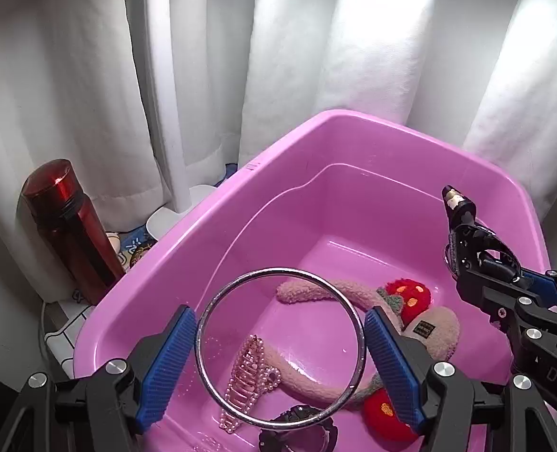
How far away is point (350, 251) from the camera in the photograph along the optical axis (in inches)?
15.78

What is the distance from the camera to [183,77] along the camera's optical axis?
1.067 ft

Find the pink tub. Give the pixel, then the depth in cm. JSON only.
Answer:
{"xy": [514, 197], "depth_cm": 23.2}

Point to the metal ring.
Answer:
(279, 347)

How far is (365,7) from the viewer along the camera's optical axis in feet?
0.762

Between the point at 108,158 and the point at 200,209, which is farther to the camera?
the point at 108,158

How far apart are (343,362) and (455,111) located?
1.081 feet

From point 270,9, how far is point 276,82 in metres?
0.112

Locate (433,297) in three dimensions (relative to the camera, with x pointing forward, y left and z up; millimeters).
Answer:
(348, -210, -95)

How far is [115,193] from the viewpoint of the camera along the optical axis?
14.38 inches

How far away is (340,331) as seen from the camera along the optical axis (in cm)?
31.5

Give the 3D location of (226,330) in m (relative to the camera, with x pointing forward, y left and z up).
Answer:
(0.255, 0.048, -0.096)

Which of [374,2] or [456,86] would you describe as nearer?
[374,2]

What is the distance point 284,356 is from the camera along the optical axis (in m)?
0.294

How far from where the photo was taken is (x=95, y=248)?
0.275 meters

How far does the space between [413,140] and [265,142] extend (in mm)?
219

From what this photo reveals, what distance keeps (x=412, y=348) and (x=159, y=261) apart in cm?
13.1

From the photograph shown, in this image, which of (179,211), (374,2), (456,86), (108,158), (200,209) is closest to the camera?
(200,209)

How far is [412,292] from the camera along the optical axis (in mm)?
314
